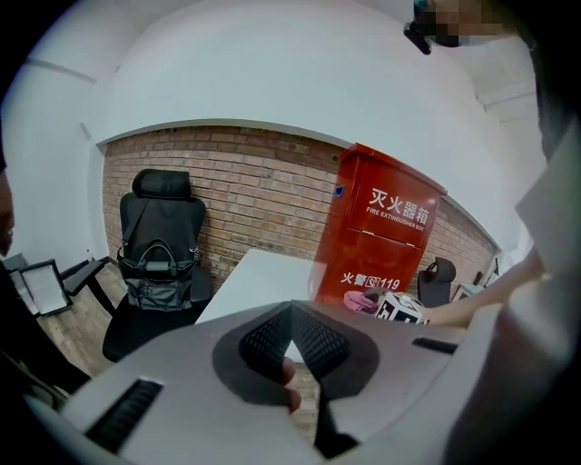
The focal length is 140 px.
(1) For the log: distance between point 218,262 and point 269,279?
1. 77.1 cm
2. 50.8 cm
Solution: 2
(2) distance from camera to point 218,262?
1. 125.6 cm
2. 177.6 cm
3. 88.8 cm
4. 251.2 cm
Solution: 3
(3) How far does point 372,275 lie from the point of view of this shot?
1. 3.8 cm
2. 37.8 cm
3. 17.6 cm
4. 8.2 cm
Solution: 2
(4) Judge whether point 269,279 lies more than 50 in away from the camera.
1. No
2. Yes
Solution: 1
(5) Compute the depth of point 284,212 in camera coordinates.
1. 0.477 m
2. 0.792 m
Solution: 2
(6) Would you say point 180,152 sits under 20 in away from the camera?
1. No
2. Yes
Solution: 1
